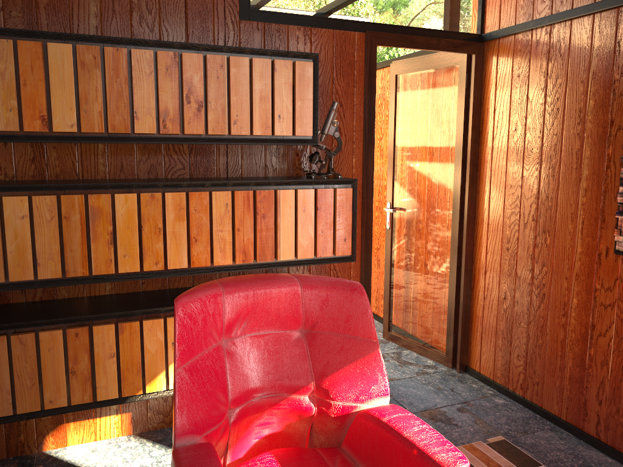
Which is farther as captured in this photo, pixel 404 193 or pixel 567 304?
pixel 404 193

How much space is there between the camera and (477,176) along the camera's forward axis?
10.2 ft

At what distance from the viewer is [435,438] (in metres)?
1.28

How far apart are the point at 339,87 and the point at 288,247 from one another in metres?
0.89

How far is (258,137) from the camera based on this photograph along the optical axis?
2.28 meters

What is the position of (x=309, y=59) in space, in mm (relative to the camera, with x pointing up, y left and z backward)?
(747, 7, -2319)

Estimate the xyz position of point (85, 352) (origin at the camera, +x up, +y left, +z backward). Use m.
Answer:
(-0.47, 0.88, -2.11)

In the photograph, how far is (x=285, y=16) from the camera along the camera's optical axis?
2552 millimetres

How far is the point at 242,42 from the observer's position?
248cm

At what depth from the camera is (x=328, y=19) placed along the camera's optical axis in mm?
2644

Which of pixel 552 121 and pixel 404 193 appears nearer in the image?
pixel 552 121

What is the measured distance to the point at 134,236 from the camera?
2114mm

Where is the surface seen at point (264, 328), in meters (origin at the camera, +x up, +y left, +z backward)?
(-0.28, 0.14, -1.59)

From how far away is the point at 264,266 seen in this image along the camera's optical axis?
237 cm

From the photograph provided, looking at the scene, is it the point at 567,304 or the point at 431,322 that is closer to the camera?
the point at 567,304

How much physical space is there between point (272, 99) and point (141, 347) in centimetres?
117

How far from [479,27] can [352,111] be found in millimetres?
929

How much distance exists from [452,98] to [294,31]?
110cm

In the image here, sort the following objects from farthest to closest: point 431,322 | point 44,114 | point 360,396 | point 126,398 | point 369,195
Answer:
point 431,322 → point 369,195 → point 126,398 → point 44,114 → point 360,396

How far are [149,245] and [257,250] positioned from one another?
1.47ft

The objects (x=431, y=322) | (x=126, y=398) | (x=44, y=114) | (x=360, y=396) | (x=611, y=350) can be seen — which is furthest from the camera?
(x=431, y=322)

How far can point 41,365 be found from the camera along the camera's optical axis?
2.08 meters

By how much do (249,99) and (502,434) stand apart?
6.36 ft
